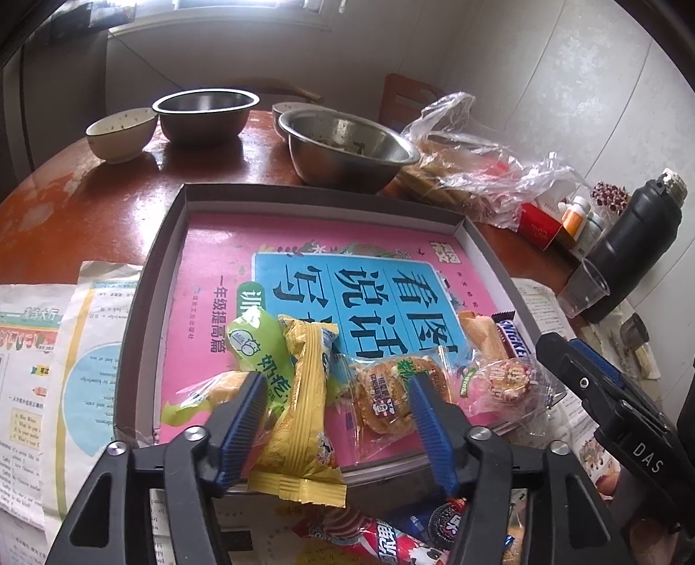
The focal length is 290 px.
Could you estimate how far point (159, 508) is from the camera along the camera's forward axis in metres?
0.089

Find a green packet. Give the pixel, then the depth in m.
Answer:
[259, 347], 0.150 m

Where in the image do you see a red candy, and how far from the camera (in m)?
(508, 380), 0.150 m

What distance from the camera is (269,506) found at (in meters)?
0.113

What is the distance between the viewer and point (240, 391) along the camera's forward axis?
9.3 centimetres

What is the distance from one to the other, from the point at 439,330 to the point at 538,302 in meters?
0.199

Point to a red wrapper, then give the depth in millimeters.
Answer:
[384,545], 88 millimeters

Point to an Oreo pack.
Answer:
(444,523)

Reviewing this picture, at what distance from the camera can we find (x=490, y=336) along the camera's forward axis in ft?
0.637

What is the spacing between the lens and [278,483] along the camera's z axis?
9.0cm

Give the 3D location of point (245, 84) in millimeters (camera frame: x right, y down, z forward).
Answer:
(-407, -824, 913)

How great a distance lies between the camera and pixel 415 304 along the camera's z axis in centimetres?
23.1

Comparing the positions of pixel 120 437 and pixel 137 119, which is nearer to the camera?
pixel 120 437

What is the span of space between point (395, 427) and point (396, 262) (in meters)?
0.159

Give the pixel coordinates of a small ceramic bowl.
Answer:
[119, 134]

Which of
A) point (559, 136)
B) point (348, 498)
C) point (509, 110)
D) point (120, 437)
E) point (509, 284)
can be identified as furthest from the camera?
point (509, 110)

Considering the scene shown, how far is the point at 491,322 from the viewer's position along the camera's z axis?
20.5 cm

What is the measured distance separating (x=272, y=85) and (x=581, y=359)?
1278 millimetres

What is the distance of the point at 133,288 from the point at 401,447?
8.41 inches

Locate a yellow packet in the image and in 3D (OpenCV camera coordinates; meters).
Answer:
[300,402], at (-0.020, 0.050, 0.112)

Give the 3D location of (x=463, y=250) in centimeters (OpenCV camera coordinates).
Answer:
(13.4, -3.8, 31.1)

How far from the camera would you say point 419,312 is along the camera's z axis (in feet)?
0.745

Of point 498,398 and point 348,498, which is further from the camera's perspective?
point 498,398
